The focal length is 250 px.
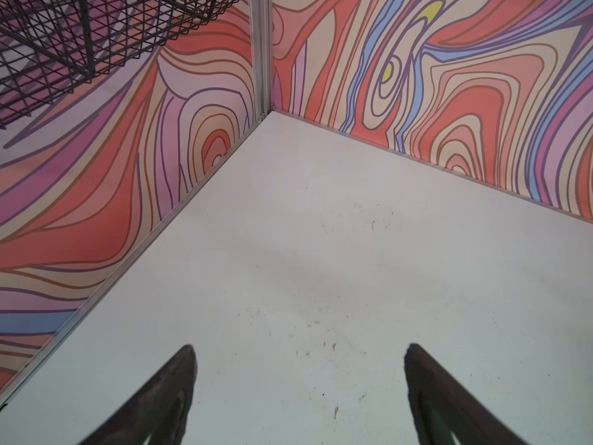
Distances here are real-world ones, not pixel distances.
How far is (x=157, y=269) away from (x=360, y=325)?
0.978 feet

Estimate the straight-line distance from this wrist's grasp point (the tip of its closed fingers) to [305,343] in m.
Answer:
0.247

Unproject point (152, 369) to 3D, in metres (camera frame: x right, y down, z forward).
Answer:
(-0.170, 0.161, 0.297)

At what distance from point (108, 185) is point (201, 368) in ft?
0.863

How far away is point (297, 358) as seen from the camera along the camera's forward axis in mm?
312

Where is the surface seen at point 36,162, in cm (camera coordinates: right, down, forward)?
(-27.8, -6.0, 26.9)

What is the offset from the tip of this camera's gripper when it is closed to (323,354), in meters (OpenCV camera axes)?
(0.034, 0.106, 0.222)

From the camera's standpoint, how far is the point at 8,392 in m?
0.287

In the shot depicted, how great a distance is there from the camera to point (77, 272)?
351 mm

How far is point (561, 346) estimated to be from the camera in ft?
1.120

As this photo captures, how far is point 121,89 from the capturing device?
321 millimetres

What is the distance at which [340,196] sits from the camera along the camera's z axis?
0.471m

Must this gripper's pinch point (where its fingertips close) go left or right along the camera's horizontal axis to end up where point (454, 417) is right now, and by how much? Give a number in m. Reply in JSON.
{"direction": "right", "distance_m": 0.041}

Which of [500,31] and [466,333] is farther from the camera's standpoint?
[500,31]

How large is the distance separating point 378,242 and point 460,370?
0.190 metres

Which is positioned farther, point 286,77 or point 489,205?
point 286,77

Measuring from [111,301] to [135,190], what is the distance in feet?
0.512

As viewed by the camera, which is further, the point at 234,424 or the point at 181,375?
the point at 234,424

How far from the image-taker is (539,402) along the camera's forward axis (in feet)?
0.990

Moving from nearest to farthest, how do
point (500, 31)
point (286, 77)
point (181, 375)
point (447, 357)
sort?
point (181, 375) → point (447, 357) → point (500, 31) → point (286, 77)

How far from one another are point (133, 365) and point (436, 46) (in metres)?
0.646

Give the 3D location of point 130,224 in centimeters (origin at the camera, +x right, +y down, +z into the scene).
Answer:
(-26.8, 0.3, 40.6)

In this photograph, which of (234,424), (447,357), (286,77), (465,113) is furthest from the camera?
(286,77)

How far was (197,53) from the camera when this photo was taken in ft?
1.336

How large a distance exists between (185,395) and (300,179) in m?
0.423

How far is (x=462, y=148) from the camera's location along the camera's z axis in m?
0.523

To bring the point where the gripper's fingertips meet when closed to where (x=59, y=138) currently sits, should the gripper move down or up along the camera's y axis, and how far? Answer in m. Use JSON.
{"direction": "up", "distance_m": 0.137}
